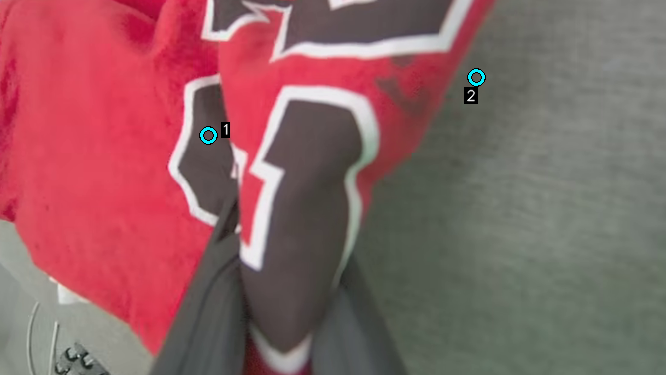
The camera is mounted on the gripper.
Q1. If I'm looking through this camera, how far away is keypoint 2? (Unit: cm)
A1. 11.5

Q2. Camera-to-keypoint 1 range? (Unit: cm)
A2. 12.4

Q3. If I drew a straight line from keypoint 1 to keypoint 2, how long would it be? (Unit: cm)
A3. 7.7

